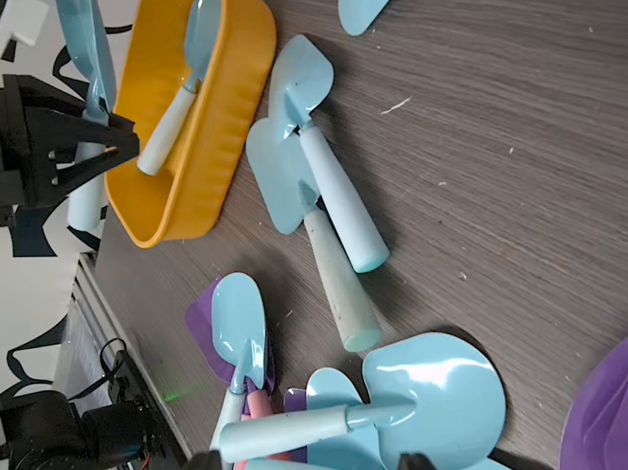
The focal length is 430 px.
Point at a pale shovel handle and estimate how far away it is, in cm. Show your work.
Position in the image: (164, 135)
Edge pixels: (143, 172), (189, 91)
Size in pixels = √((189 - 143)² + (172 - 91)²) = 93 px
Physical size ≈ 9.6 cm
Distance from the camera = focal length × physical size / size in pixels = 430 × 9.6 / 93 = 44.4 cm
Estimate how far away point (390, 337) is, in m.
0.288
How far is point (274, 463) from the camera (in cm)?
30.4
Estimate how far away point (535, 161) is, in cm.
22.7
